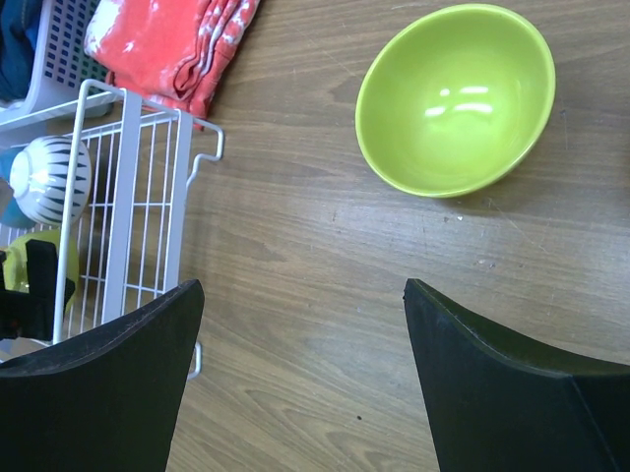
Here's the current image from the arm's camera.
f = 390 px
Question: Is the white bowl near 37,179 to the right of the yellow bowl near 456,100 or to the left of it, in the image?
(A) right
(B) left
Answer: (B) left

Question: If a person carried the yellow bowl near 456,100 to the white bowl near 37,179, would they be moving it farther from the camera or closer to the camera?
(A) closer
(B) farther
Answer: (B) farther

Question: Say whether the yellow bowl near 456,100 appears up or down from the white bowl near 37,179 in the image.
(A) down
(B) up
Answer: (B) up

